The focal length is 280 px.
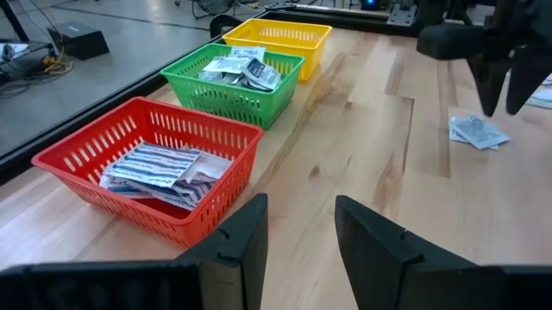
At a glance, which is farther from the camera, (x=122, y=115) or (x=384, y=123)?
(x=384, y=123)

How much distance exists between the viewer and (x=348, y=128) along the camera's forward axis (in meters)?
0.345

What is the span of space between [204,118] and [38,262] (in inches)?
6.81

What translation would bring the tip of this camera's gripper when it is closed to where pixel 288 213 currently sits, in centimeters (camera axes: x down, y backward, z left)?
(3.0, -13.9, 0.1)

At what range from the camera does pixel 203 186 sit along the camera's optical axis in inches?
9.30

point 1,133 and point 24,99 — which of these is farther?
point 24,99

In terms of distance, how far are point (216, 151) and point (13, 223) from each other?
184 millimetres

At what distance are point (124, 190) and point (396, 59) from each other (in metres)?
0.489

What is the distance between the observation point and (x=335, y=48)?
1.817ft

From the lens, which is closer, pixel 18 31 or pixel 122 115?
pixel 122 115

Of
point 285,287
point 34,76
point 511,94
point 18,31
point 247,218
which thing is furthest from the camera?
point 18,31

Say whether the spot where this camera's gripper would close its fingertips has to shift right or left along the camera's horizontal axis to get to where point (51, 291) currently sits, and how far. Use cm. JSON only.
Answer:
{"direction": "left", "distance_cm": 4.0}

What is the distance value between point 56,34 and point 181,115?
11.220 ft

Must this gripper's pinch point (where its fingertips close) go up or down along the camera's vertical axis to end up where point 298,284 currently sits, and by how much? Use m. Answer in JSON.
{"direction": "down", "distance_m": 0.072}

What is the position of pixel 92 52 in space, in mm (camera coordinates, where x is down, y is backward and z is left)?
(-1037, -2733, 1835)

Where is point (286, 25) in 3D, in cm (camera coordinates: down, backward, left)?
(-23.7, -49.8, -1.5)

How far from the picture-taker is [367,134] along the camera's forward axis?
335 mm

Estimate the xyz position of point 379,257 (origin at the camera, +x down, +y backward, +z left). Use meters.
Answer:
(0.025, -0.070, -0.026)

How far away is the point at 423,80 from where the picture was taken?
444 millimetres

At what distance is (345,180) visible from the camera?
0.279 meters

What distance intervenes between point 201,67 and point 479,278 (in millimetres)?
409

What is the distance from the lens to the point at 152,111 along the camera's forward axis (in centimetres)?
28.8

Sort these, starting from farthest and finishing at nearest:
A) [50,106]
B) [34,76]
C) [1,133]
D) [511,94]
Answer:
[34,76]
[50,106]
[1,133]
[511,94]

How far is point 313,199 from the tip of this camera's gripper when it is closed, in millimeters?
154

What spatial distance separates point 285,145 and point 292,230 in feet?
0.378

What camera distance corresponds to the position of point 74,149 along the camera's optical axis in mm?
241

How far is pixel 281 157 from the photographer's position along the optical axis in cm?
30.6
